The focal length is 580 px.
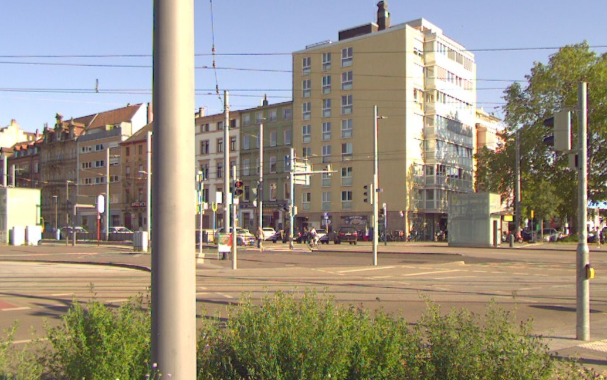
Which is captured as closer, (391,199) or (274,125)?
(391,199)

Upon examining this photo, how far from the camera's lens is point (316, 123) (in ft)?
234

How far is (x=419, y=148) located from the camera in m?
68.0

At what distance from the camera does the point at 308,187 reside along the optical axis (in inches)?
2818

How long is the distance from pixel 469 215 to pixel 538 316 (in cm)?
3910

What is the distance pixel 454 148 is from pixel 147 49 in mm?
72058

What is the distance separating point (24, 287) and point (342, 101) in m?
58.7

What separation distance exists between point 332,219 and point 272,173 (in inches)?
423

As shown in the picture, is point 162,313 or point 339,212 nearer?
point 162,313

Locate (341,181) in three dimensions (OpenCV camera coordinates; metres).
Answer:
(4.33, -0.97, 68.94)

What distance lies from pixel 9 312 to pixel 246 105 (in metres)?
69.7

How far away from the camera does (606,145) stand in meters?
59.7

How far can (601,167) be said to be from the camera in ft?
214

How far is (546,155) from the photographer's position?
6515 cm

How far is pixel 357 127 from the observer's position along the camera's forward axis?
67.9 m

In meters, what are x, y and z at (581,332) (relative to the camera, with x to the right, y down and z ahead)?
(3.87, 1.91, 8.36)

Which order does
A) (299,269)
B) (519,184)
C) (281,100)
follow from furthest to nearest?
1. (281,100)
2. (519,184)
3. (299,269)

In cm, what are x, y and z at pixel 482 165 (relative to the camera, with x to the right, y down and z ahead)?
(1922, -245, 6459)

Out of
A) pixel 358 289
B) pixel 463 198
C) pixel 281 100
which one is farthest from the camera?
pixel 281 100

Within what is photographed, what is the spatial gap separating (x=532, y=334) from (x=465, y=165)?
69208 mm

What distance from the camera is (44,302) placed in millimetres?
10635

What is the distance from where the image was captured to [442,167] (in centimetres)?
6963
